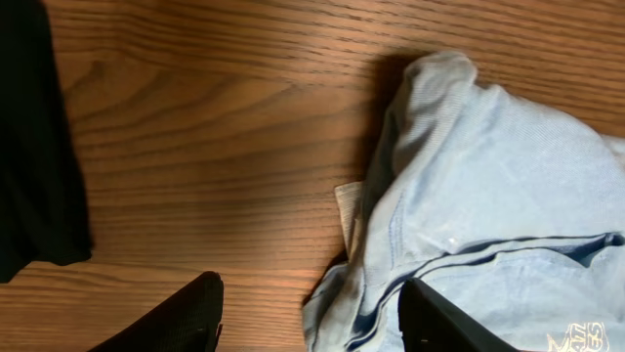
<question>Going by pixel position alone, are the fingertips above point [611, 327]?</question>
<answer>yes</answer>
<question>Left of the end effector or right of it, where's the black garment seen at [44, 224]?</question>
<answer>left</answer>
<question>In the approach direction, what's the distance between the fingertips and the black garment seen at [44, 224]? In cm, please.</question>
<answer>5.9 centimeters</answer>
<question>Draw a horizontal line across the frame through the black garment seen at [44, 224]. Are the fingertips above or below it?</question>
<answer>below</answer>
